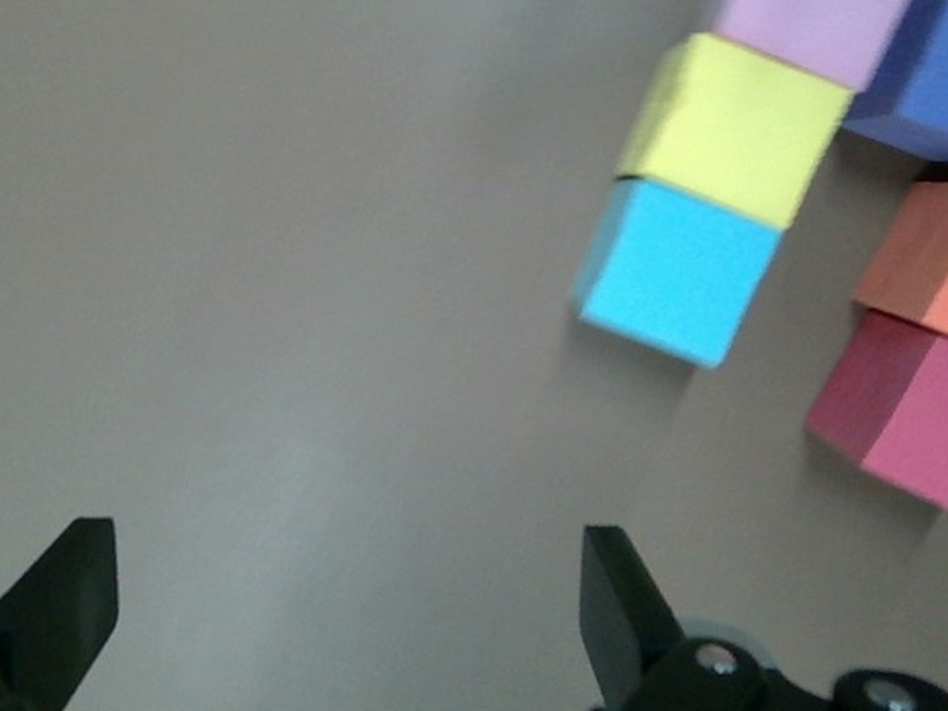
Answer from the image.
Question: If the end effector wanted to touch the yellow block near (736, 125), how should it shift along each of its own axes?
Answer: Right by 14.0 cm / up by 10.5 cm / forward by 15.2 cm

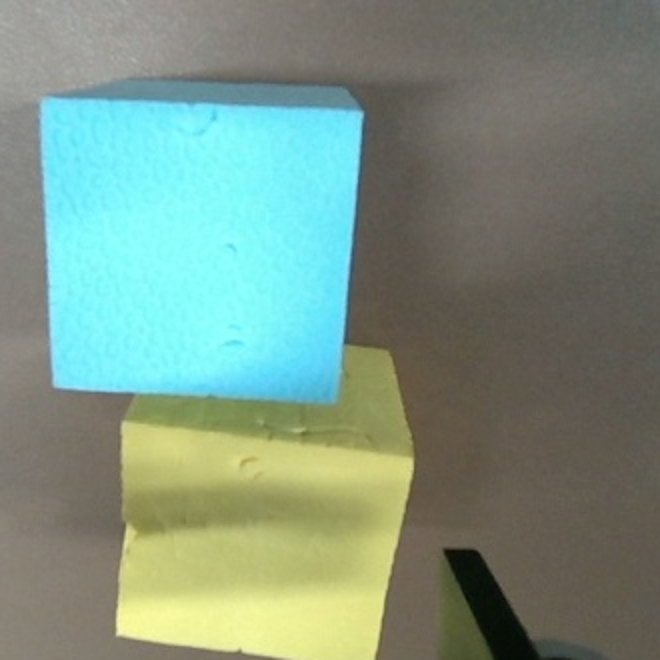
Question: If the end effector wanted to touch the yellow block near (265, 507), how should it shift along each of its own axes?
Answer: Right by 1.1 cm / up by 1.6 cm / forward by 0.7 cm

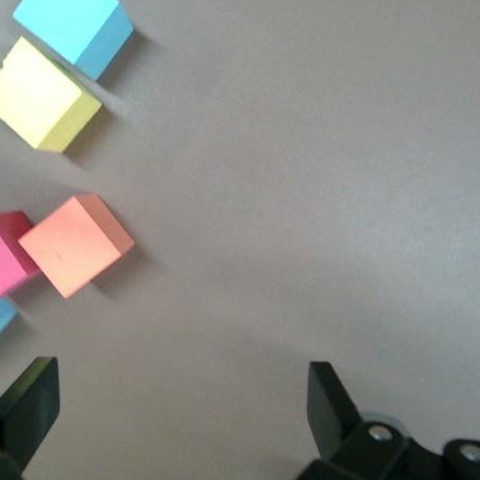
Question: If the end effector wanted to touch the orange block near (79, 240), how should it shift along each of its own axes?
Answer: Left by 9.5 cm / up by 3.3 cm / forward by 17.9 cm

